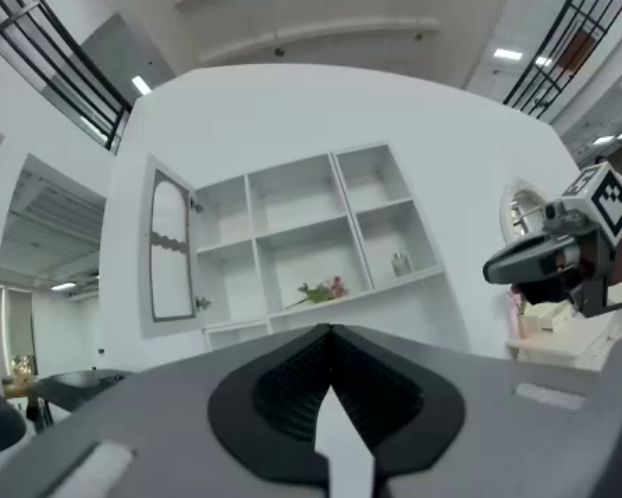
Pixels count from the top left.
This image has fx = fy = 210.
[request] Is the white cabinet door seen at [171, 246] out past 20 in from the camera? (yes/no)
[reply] Yes
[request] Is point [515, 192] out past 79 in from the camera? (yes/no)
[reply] No
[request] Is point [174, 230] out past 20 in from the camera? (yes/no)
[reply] Yes
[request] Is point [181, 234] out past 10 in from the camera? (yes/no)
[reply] Yes
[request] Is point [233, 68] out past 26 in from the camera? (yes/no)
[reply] Yes
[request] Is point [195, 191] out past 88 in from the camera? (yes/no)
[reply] No
